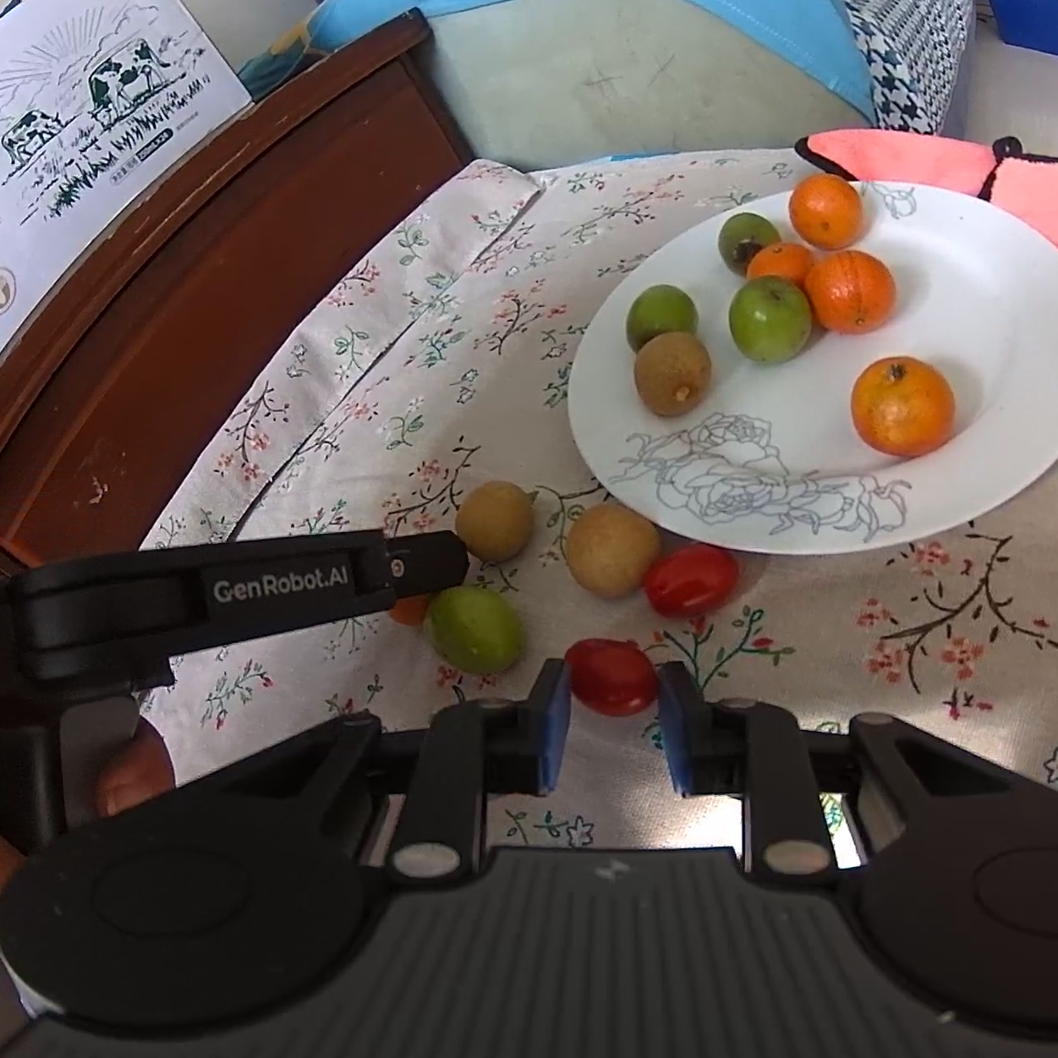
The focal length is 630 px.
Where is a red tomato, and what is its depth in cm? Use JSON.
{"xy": [611, 674], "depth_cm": 14.0}
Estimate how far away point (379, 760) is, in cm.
8.4
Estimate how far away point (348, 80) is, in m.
0.322
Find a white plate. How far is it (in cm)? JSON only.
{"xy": [767, 468], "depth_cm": 19.6}
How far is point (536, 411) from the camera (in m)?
0.264
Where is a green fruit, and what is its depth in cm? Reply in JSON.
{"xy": [771, 315], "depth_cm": 19.9}
